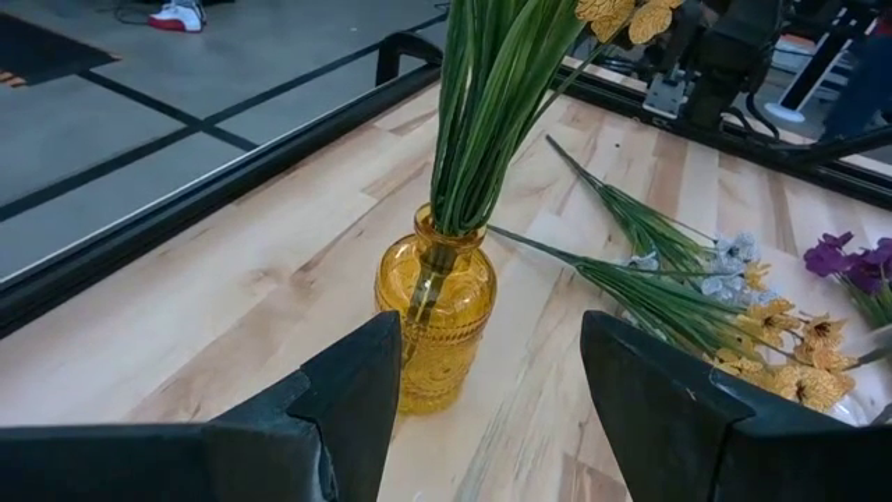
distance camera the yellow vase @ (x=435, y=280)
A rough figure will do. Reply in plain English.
Estimated at 9 inches.
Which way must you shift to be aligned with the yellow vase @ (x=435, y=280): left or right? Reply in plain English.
Left.
